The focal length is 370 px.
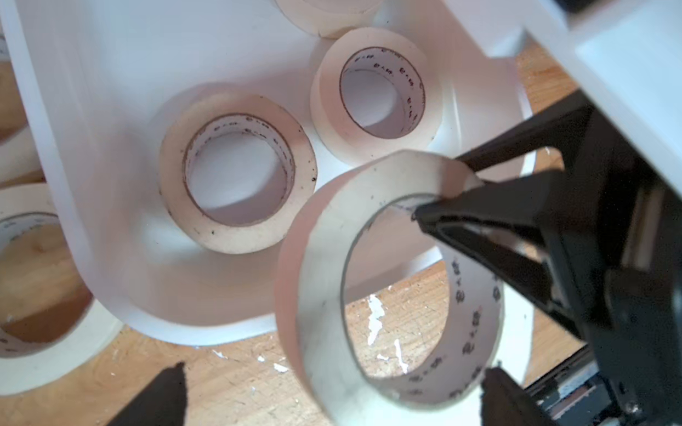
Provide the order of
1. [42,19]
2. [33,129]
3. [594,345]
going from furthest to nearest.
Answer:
[42,19], [33,129], [594,345]

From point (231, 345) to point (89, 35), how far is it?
0.839 ft

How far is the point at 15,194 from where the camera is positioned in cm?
22.7

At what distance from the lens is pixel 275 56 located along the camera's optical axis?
0.322m

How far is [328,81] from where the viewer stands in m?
0.298

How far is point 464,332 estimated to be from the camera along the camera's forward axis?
0.611 feet

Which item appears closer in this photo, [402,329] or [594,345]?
[594,345]

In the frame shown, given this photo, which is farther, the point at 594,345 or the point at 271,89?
the point at 271,89

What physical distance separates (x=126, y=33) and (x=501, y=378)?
1.105 ft

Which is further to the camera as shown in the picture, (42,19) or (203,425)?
(203,425)

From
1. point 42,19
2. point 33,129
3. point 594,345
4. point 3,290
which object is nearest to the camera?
point 594,345

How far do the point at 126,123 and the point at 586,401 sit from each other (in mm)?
473

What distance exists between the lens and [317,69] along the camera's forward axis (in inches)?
13.11

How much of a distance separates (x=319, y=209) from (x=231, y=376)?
0.199 metres

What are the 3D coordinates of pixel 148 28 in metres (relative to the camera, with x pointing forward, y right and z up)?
(0.290, -0.162, 0.145)

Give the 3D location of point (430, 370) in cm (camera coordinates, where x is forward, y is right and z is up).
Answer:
(18.0, 4.1, -6.7)

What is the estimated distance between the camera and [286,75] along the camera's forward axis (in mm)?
323

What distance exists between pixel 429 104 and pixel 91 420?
1.114ft

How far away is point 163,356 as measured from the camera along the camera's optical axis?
0.899ft

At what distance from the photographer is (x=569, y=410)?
0.369 meters

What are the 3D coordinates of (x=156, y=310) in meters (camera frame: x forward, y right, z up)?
(0.205, -0.102, -0.049)

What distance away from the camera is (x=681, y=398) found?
11.8cm

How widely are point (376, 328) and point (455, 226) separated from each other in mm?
181
